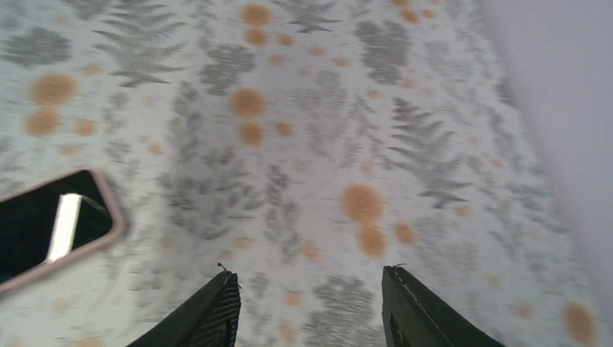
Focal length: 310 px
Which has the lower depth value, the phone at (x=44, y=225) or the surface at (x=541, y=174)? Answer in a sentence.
Between the phone at (x=44, y=225) and the surface at (x=541, y=174), the one that comes first in depth is the phone at (x=44, y=225).
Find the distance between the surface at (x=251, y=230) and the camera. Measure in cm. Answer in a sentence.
Along the camera's viewing axis, the surface at (x=251, y=230) is 29.9 centimetres out.
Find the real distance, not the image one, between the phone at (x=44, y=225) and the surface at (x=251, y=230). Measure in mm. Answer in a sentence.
The Euclidean distance from the phone at (x=44, y=225) to the surface at (x=251, y=230) measures 172 millimetres.
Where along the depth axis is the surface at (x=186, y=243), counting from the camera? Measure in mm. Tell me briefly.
The surface at (x=186, y=243) is at a depth of 283 millimetres.
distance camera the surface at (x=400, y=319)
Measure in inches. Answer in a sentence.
The estimated depth of the surface at (x=400, y=319) from the camera is 3.2 inches.
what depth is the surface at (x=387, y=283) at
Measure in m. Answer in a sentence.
Seen from the camera, the surface at (x=387, y=283) lies at a depth of 0.093 metres.
